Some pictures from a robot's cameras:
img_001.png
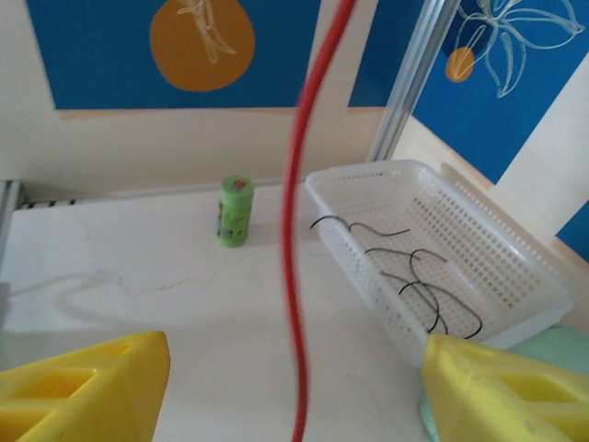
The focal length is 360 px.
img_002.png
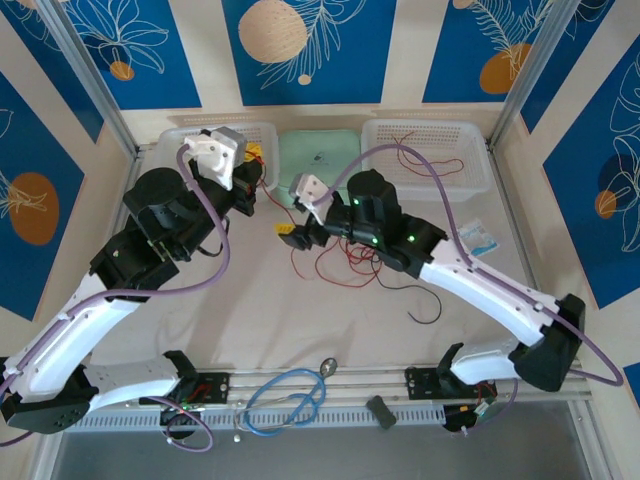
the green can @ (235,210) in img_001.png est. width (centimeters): 4.7
